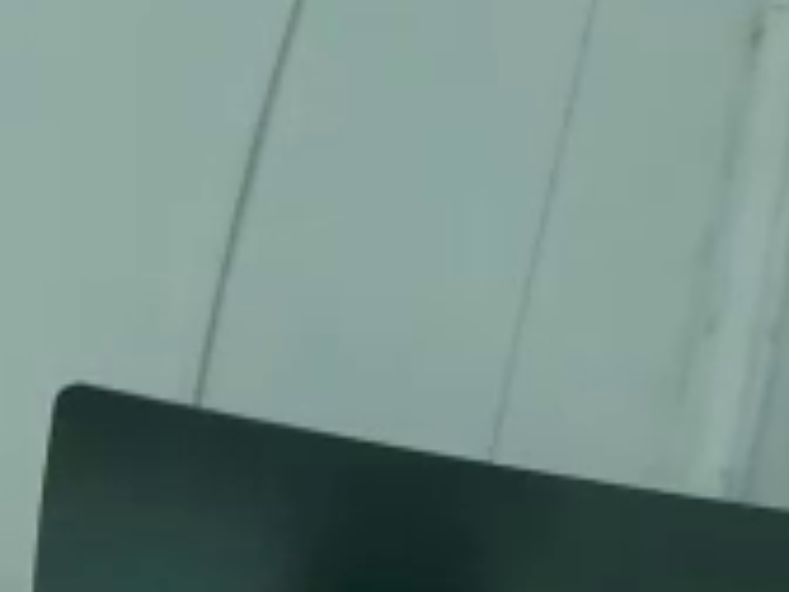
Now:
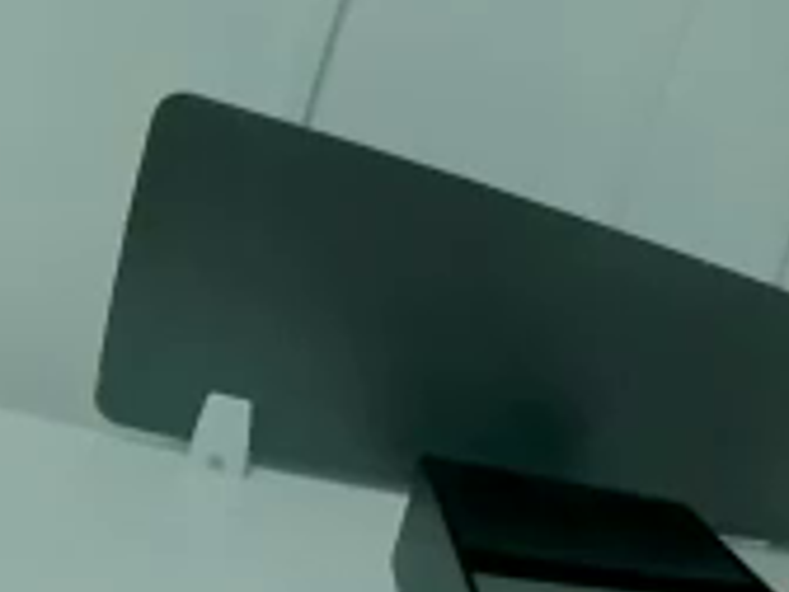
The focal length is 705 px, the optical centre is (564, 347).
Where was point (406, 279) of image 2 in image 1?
[279, 522]
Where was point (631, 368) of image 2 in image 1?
[499, 578]
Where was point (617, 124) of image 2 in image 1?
[485, 346]
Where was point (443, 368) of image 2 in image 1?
out of view
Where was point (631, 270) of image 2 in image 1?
[484, 492]
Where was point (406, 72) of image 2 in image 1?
[286, 327]
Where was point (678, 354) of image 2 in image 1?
[543, 561]
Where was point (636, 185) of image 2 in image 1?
[511, 398]
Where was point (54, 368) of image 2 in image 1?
out of view
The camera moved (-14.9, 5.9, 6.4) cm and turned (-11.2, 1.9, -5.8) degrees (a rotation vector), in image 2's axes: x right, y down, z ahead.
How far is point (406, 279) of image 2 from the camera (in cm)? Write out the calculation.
Match in image 1: (279, 522)
Lens distortion: too large to triangulate
Estimated depth ≈ 49.9 cm
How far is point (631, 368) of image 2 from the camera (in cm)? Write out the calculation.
Match in image 1: (499, 578)
Lens distortion: small
With the camera's turn undone = (499, 578) rotated by (11.2, -1.9, 5.8) degrees = (463, 425)
Disparity in x = 463 - 631 = -168 px
Pixels from centre = 463 - 564 = -101 px
Depth = (focal length × move right - pixels from centre × move ahead) / disparity = (705 × (-14.9) - (-101) × 6.4) / (-168) = (-10504.5 - (-646.4)) / (-168) = -9858.1 / (-168) = 58.7 cm
